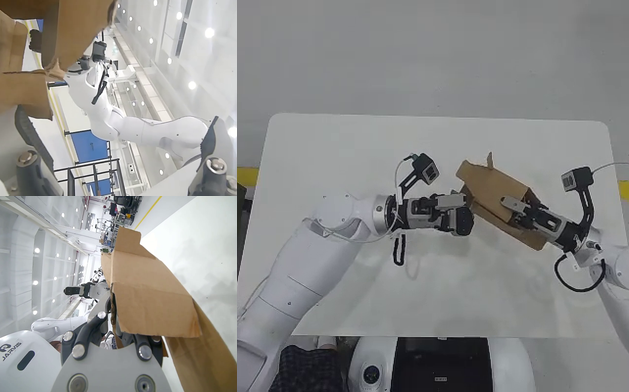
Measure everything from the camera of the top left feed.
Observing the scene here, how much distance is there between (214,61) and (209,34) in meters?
0.766

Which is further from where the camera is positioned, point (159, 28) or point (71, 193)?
point (159, 28)

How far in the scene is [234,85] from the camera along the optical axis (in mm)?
4214

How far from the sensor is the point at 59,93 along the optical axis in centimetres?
355.4

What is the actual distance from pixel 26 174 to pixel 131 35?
8.316 metres

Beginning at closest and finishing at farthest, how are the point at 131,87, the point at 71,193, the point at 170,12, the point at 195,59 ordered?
the point at 71,193
the point at 195,59
the point at 170,12
the point at 131,87

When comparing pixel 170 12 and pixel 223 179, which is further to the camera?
pixel 170 12

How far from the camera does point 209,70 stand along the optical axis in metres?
4.786

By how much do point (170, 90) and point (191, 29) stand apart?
2044mm

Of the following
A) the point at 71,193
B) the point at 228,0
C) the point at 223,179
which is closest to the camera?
the point at 223,179

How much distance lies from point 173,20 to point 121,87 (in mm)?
3117

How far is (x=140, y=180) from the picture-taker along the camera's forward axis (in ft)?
16.943

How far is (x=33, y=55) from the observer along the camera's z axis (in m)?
2.815

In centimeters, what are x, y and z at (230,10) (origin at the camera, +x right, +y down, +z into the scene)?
(275.0, -215.8, 405.6)

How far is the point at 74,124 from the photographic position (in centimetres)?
408.5

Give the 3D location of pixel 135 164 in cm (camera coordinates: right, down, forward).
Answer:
(56.0, 222.5, 551.3)

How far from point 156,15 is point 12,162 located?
7.155 metres

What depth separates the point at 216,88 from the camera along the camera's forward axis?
4.664 metres

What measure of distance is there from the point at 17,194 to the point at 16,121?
38 mm

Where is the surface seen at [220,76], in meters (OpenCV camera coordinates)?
(2.790, -0.605, 4.518)

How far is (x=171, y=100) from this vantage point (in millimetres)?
5943

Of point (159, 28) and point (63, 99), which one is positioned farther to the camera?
point (159, 28)

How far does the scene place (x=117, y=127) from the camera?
0.521m
